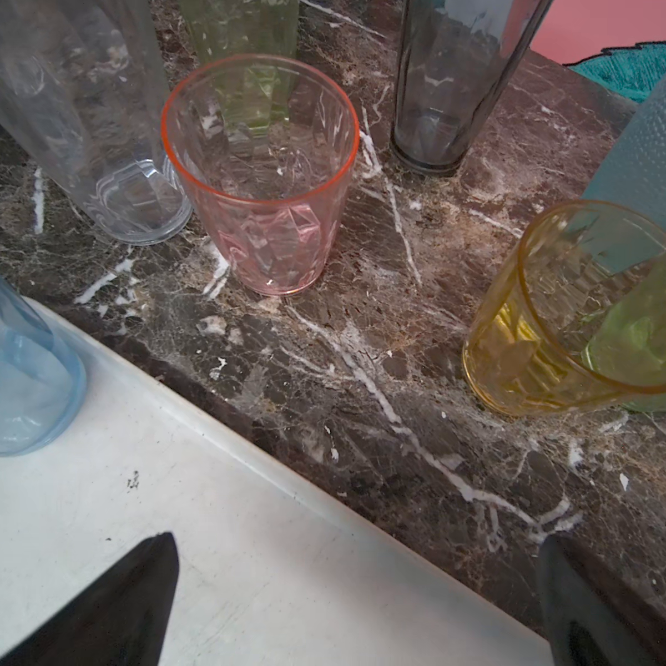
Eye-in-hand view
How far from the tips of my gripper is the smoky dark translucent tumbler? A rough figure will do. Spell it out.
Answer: Twenty-four centimetres
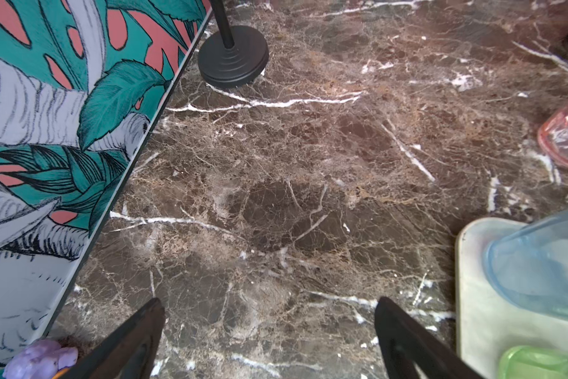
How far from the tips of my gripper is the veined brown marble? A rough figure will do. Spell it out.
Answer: Seventeen centimetres
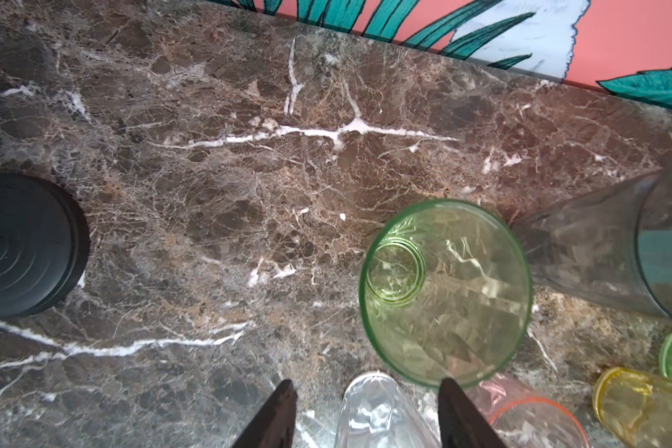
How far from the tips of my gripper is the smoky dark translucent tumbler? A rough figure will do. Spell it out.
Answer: Fifteen centimetres
